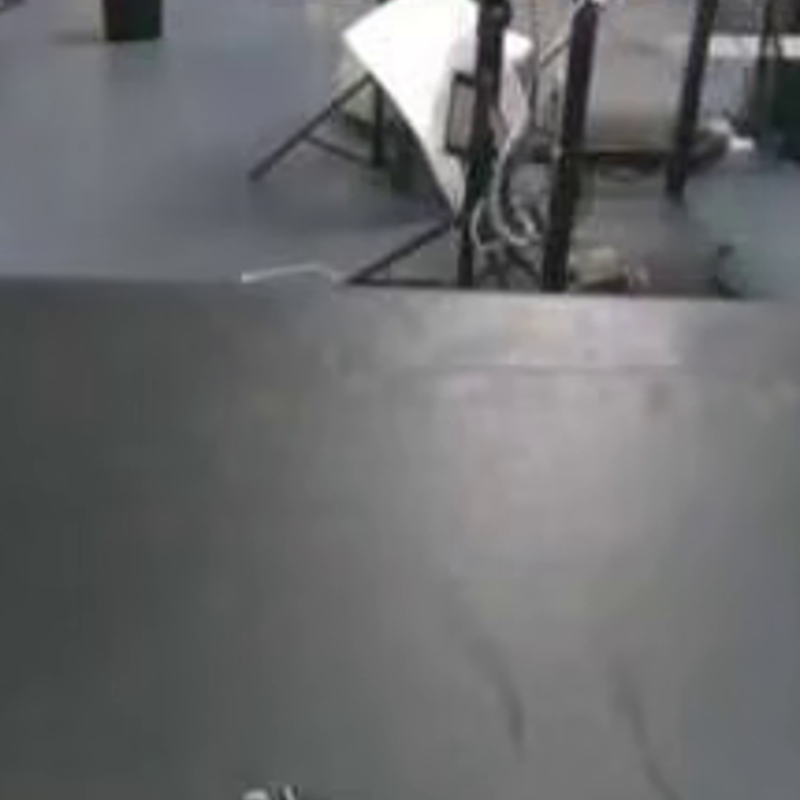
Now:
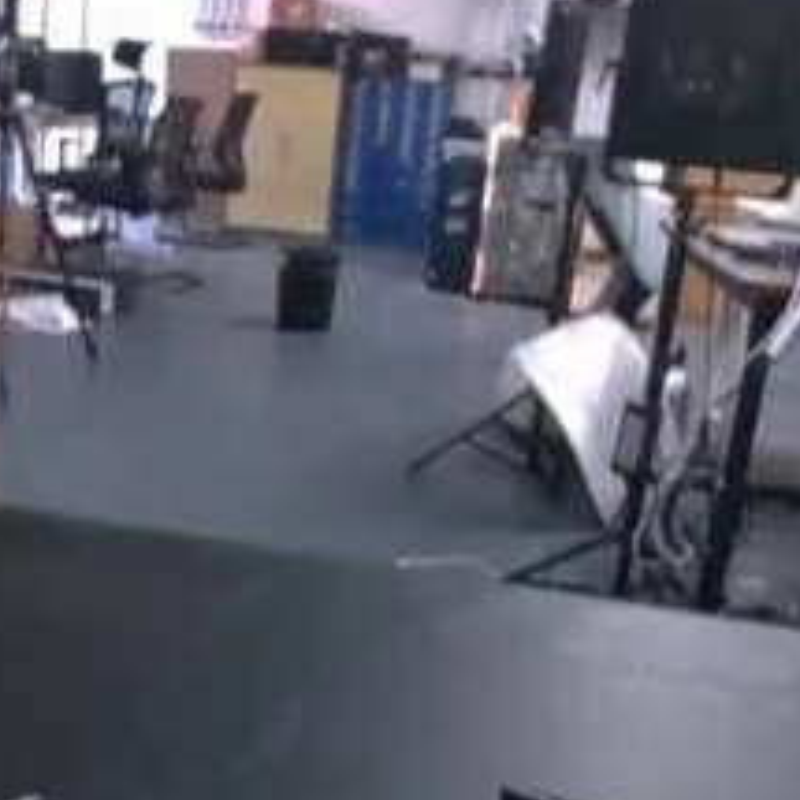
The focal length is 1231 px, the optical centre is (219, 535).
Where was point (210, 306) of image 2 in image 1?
[31, 25]
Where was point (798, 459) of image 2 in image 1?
[647, 119]
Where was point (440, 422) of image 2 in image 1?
[280, 122]
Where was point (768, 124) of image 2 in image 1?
out of view
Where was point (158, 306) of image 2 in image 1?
out of view
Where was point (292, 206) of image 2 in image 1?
out of view
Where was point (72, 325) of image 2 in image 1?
out of view
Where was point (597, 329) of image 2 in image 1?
out of view
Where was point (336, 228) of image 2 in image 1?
out of view
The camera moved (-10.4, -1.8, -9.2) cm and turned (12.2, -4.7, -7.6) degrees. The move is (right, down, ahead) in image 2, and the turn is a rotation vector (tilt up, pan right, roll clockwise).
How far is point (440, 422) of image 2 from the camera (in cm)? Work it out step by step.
Match in image 1: (280, 122)
Lens distortion: small
Without the rotation = (280, 122) rotated by (-12.2, 4.7, 7.6) degrees = (412, 413)
Parallax in x = 412 - 440 = -28 px
Pixels from centre = 412 - 219 = 193 px
Depth = (focal length * move right - pixels from centre * move ahead) / parallax = (1231 * (-10.4) - 193 * (-9.2)) / (-28) = (-12802.4 - (-1775.6)) / (-28) = -11026.8 / (-28) = 393.8 cm
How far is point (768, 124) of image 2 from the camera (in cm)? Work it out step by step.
Match in image 1: out of view, so can't triangulate
Depth by eye ~ 192.3 cm
